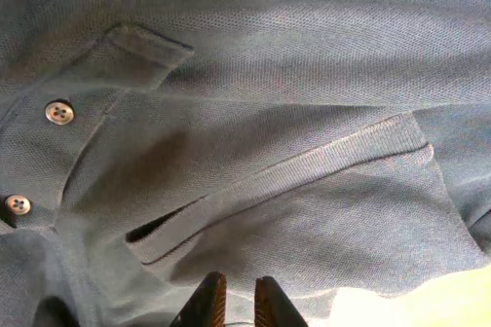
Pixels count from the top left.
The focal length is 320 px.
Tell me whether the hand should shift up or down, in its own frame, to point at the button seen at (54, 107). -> Up.
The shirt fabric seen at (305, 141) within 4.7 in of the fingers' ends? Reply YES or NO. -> YES.
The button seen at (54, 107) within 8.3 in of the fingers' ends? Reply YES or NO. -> YES.
